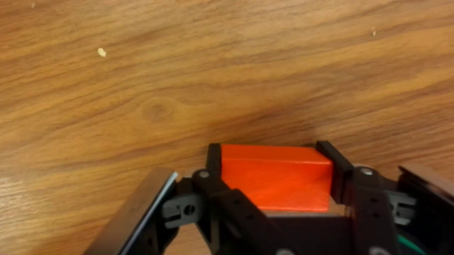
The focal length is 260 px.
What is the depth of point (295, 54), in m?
0.16
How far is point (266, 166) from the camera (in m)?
0.14
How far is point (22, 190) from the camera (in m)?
0.19
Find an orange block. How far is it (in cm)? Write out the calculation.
Location: (281, 175)
Edges: (275, 210), (277, 146)
Apparent size = sqrt((277 - 275)^2 + (210 - 146)^2) = 64 px
Actual size ≈ 3.6 cm
Distance from the camera = focal length * actual size / apparent size = 260 * 3.6 / 64 = 14.6 cm
